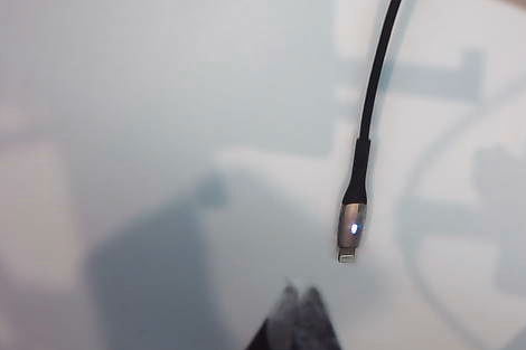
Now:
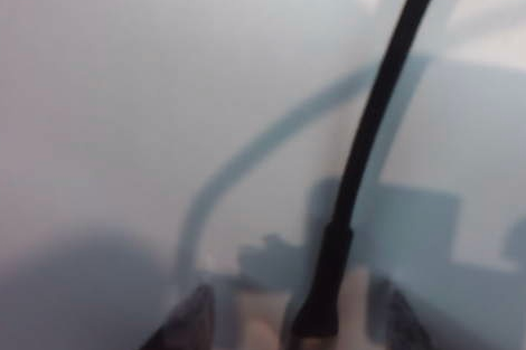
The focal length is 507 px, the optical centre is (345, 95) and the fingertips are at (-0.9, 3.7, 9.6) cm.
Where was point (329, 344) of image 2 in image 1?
[363, 207]
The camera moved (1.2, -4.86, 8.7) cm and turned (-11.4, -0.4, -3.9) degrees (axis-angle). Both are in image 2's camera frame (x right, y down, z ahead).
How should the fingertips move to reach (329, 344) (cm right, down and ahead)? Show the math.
Match in image 1: (363, 207)
Lens distortion: small
With the camera's turn undone = (363, 207) rotated by (11.4, 0.4, 3.9) degrees = (362, 105)
Shift in y = 105 - 344 = -239 px
Pixels from centre = 105 - 95 = 10 px
Depth = (focal length * move down - pixels from centre * move ahead) / shift = (507 * (-4.86) - 10 * 8.7) / (-239) = (-2464.02 - 87) / (-239) = -2551.02 / (-239) = 10.7 cm
Right of the camera = (x - centre x) * depth / focal length = (329 - 345) * 10.7 / 507 = -0.3 cm
Down from the camera = (y - centre y) * depth / focal length = (344 - 95) * 10.7 / 507 = 5.3 cm
Offset = (right, down, depth) - fingertips = (-0.3, 5.3, 10.7) - (-0.9, 3.7, 9.6) = (0.6, 1.6, 1.1) cm
Between the fingers? no
